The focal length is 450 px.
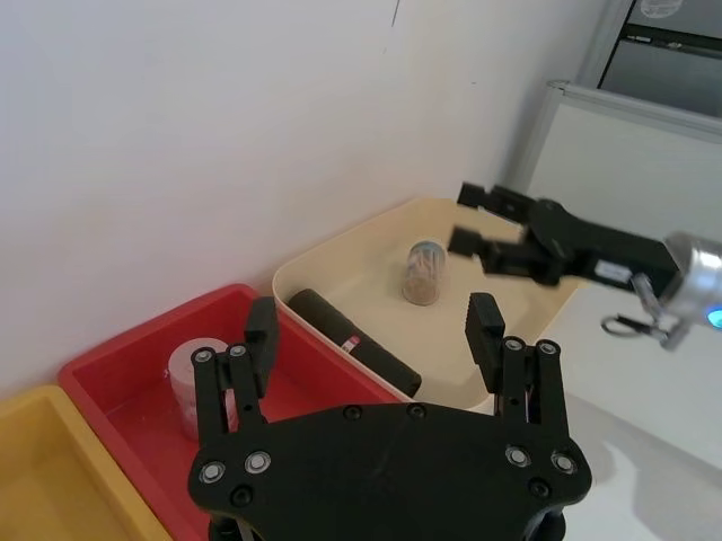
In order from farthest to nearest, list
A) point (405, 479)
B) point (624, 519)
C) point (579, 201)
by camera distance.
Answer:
1. point (579, 201)
2. point (624, 519)
3. point (405, 479)

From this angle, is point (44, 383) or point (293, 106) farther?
point (293, 106)

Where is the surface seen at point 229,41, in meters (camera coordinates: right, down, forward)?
(-0.101, -0.180, 0.343)

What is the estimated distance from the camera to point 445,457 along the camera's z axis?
106 mm

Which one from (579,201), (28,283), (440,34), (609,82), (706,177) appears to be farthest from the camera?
(609,82)

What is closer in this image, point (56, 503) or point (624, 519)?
point (56, 503)

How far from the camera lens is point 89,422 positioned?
12.56 inches

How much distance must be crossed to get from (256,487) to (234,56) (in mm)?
343

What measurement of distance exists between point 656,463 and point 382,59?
20.66 inches

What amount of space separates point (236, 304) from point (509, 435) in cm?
39.1

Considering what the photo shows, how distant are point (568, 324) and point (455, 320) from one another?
16.1 cm

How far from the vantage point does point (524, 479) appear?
100 mm

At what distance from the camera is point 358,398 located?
0.393m

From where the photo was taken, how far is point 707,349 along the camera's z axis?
0.620 m

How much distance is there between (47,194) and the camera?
0.285 metres

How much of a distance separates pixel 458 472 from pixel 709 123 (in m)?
0.815

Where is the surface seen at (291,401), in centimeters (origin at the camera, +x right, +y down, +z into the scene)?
(-6.8, 12.9, 44.1)

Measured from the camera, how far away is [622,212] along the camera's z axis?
31.99 inches

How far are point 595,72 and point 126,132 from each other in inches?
42.18

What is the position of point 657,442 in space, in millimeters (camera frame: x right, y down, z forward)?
(325, 186, 480)

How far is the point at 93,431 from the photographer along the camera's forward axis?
0.316 meters

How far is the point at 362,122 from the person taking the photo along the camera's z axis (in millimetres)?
528

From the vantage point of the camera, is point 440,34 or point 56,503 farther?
point 440,34
